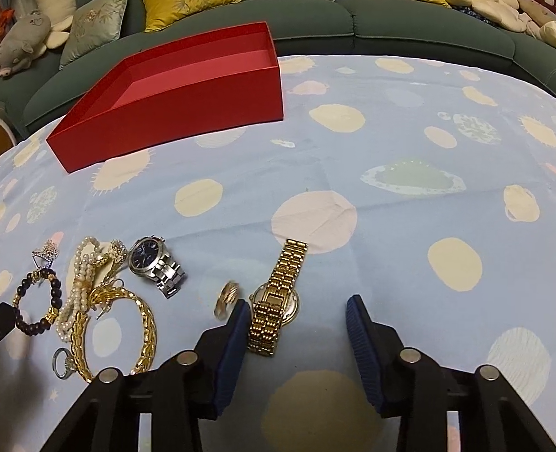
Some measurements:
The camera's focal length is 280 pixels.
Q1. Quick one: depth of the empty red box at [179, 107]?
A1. 20.6cm from the camera.

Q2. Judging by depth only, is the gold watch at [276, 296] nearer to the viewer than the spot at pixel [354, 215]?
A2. Yes.

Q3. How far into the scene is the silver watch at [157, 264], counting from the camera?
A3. 13.3cm from the camera.

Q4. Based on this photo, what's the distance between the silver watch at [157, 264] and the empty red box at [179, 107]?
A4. 14.0cm or so.

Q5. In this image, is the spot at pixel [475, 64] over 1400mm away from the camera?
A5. No.

